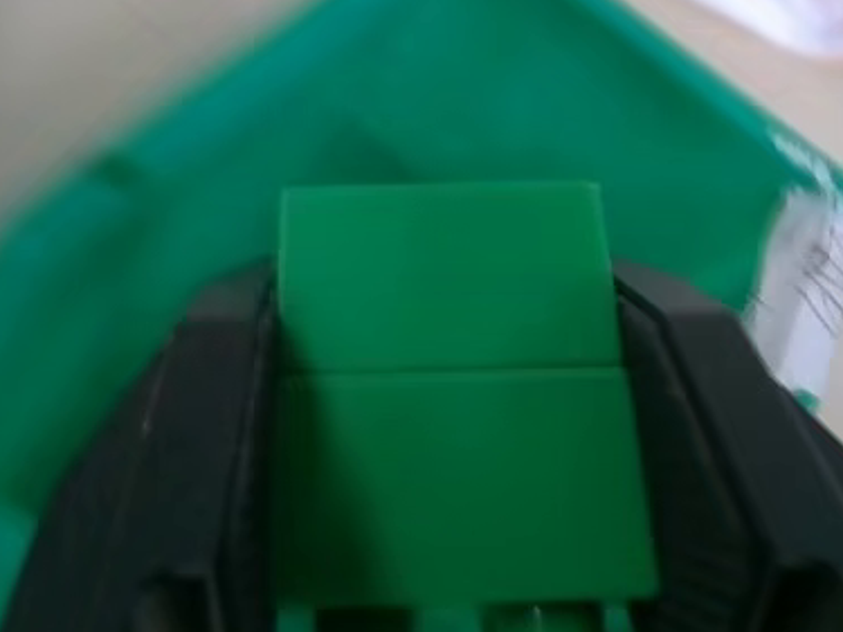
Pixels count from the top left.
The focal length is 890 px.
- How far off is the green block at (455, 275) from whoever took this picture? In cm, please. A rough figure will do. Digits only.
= 8
